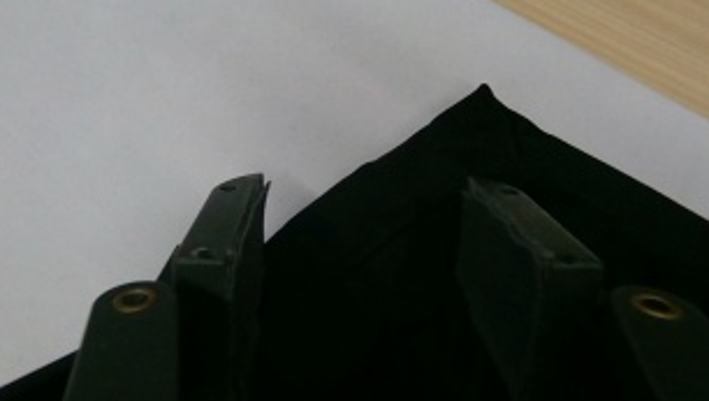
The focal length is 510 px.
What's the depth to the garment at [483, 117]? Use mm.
114 mm

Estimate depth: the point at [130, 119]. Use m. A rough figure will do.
0.13 m

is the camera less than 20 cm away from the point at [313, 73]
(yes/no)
yes

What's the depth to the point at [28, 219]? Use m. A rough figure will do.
0.12 m

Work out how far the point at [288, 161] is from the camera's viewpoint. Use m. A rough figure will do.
0.12 m

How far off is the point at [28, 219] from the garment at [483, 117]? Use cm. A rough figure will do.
11 cm

